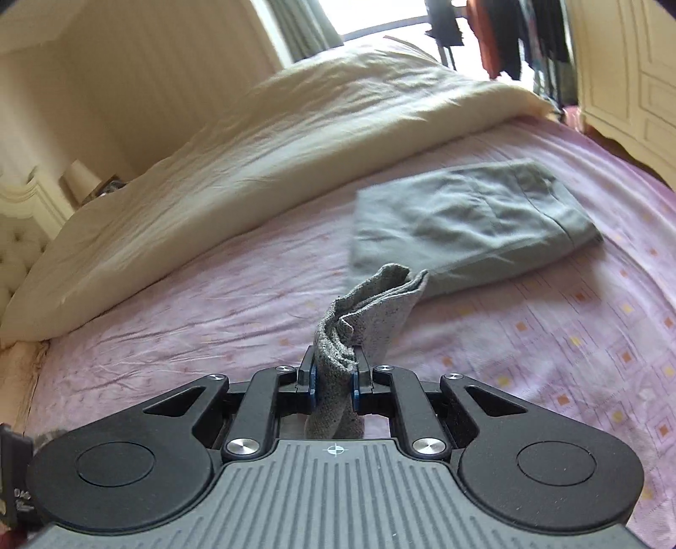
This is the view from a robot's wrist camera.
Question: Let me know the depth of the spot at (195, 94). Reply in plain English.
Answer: 164.6 cm.

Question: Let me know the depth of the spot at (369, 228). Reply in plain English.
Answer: 41.1 cm.

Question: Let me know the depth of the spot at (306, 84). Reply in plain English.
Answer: 84.5 cm.

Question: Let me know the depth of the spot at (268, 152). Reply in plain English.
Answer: 69.4 cm.

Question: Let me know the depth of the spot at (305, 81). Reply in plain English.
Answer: 85.1 cm.

